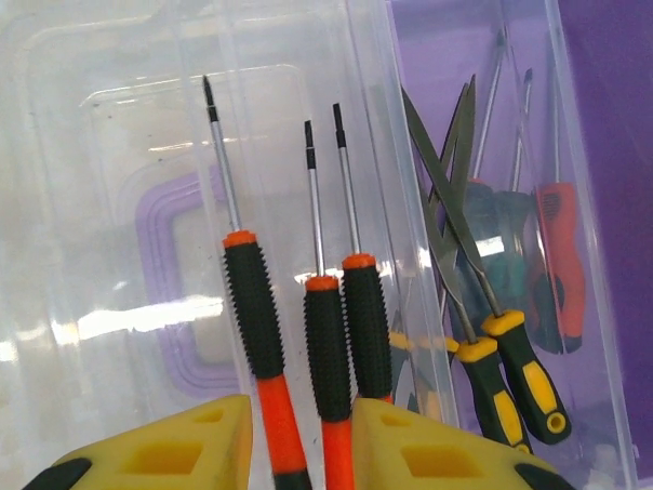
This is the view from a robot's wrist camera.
1. Which direction, right or left, would a camera pan that heads away from the handle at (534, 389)?
left
2. Which direction, left or right, do you sweep the handle to get it farther from the gripper, as the camera sees it?
right
